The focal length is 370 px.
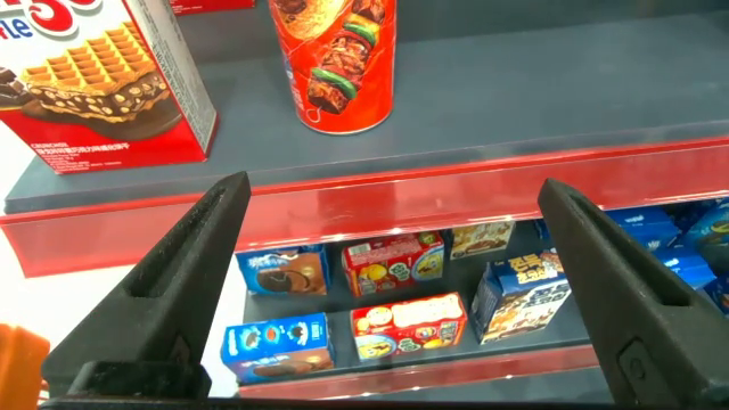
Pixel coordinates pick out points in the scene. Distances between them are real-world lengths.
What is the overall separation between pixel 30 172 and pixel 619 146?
0.351 m

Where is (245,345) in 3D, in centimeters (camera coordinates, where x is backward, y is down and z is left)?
(-45.8, 16.8, 14.6)

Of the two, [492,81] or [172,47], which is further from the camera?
[492,81]

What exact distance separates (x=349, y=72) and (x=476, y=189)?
9.8 cm

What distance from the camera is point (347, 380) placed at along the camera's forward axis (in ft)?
1.679

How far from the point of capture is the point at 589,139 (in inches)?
8.62

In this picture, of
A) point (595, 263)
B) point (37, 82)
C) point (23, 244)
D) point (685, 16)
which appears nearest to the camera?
point (595, 263)

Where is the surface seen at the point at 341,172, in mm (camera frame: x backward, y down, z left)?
(-216, -22, 13)

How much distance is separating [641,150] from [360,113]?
165mm

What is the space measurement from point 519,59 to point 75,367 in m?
0.304

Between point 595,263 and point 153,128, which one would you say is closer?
point 595,263

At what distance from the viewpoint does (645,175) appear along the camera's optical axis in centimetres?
22.0

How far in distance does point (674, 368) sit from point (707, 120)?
0.753 feet

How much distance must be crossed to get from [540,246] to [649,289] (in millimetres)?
549

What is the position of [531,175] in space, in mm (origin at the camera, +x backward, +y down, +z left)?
(-215, -20, -97)

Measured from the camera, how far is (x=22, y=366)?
300 mm

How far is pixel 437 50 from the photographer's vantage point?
11.36 inches

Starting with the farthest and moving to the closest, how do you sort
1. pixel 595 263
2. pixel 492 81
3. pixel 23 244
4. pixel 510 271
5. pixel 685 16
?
1. pixel 510 271
2. pixel 685 16
3. pixel 492 81
4. pixel 23 244
5. pixel 595 263

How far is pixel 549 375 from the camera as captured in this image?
54.0 centimetres

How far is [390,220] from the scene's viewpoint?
0.730 feet

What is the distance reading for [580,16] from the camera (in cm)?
31.6

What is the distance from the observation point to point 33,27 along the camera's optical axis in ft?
0.513

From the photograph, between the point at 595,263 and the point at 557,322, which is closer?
the point at 595,263
